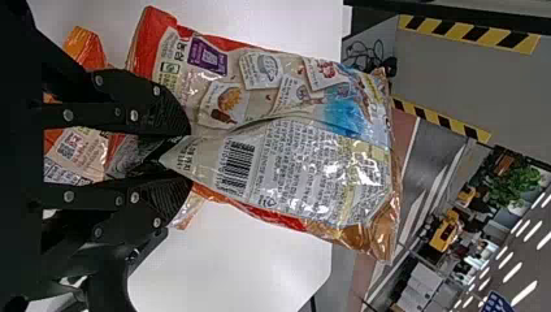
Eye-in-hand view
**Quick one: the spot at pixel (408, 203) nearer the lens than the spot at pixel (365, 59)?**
No.

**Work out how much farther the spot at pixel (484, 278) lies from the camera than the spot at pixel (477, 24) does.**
5.93 m.

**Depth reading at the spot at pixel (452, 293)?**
6.91 m.

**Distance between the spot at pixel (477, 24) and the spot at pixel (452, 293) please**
7.90 m.

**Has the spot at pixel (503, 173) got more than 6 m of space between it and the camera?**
Yes.

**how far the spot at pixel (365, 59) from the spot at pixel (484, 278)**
7.73 m.

